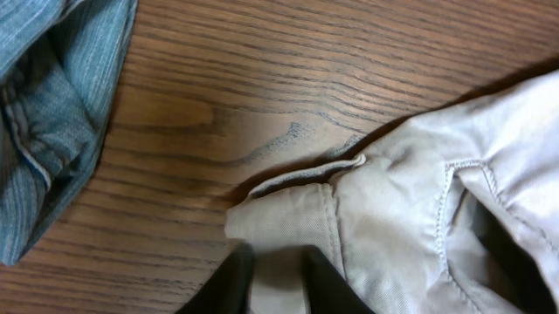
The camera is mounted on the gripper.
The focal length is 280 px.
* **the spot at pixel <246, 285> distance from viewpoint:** 8.4 cm
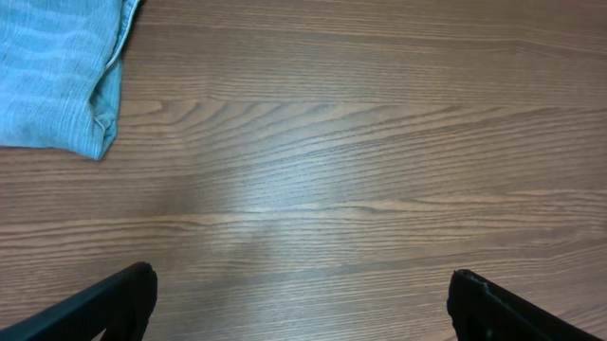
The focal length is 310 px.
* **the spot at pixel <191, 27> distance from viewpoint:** 34.9 cm
